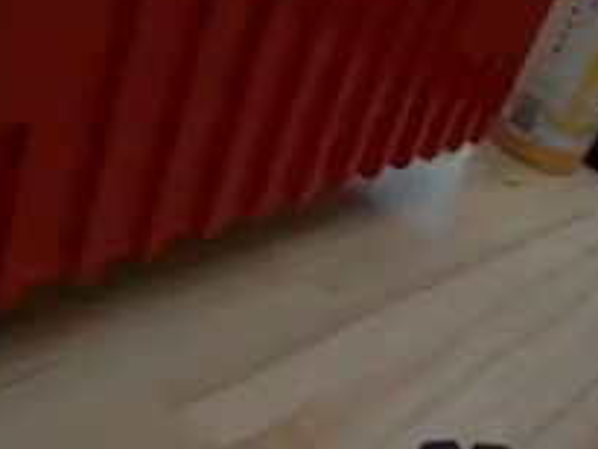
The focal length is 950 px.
Question: How far away from the viewer does the point at (564, 447) sit in mm? A rough figure will do.
Answer: 398

Question: Who is nearer to the camera, the point at (191, 1) or the point at (325, 158)?
Answer: point at (191, 1)

Question: What's the as-the-crow-flies distance from the point at (529, 348) to the point at (453, 301) in mm? A rough figure will do.
Answer: 45

Question: Tell me the distance between the camera and the point at (453, 301). Use mm. A rough figure will do.
Answer: 478

Question: In the actual world, the point at (564, 447) is how far from the point at (325, 158) in mm? A rough figure will do.
Answer: 165

Question: Tell me the distance between the camera and the point at (529, 348). Use mm. A rough figure will do.
Answer: 464

Question: Answer this for the image: the point at (549, 223) closer to the camera than the point at (325, 380)?
Answer: nope

